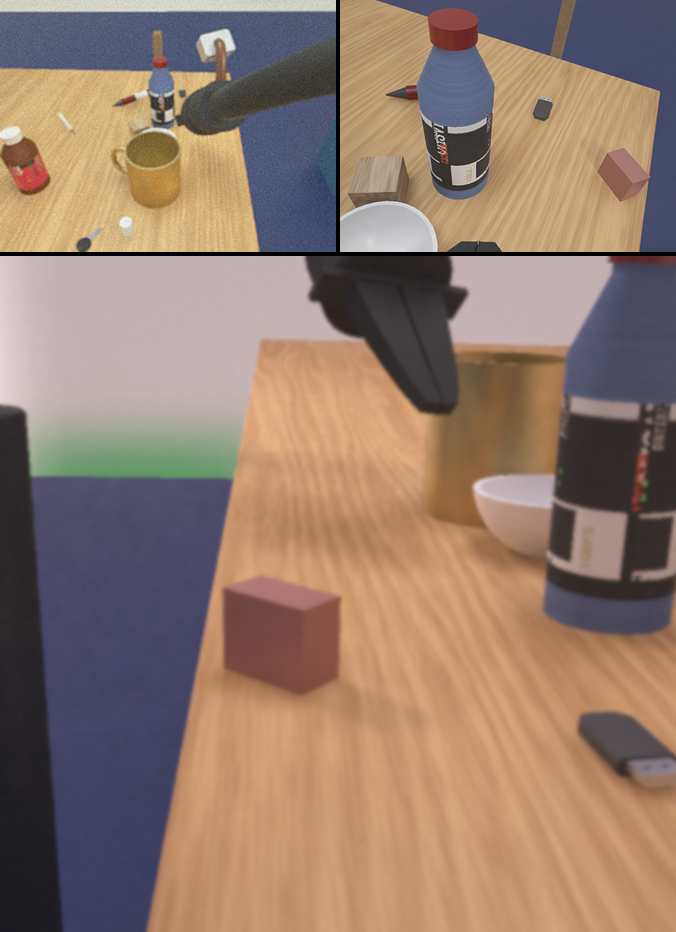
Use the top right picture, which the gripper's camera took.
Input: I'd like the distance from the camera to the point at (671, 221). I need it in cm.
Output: 126.2 centimeters
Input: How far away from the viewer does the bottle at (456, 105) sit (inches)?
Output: 7.2 inches
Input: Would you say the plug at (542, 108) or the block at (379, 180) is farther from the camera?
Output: the plug
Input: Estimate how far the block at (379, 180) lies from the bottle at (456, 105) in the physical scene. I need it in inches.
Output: 4.0 inches
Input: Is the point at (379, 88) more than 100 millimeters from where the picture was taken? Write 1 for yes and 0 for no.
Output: 1
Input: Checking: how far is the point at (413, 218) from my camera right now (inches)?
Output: 8.6 inches
